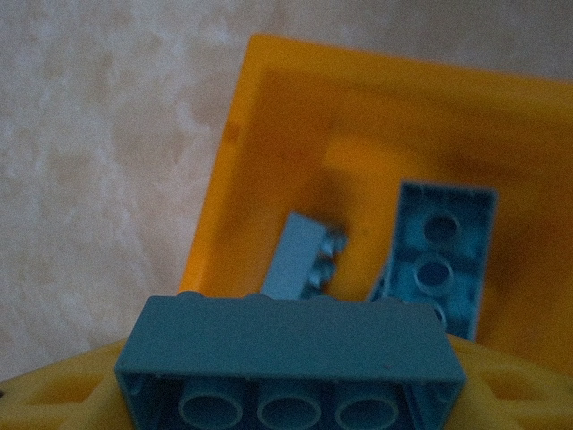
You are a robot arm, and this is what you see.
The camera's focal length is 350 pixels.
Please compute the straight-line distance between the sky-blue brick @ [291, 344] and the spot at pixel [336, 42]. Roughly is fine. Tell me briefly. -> Close to 17 centimetres.
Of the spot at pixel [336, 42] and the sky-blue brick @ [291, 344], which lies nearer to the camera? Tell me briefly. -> The sky-blue brick @ [291, 344], I think.
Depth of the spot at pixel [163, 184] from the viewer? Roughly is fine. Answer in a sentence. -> Its depth is about 24 centimetres.
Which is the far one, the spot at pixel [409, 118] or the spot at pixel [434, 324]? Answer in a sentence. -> My answer is the spot at pixel [409, 118].
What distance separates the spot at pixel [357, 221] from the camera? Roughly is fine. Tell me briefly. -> Around 18 centimetres.
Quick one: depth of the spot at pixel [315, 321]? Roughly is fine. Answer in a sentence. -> It's about 7 centimetres away.
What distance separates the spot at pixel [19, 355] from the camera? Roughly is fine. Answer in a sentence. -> The camera is 31 centimetres from the spot at pixel [19, 355].
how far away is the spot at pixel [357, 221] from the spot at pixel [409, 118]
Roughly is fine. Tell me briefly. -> About 7 centimetres, straight-line.
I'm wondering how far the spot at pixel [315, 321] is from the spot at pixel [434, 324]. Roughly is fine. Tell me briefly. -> 2 centimetres
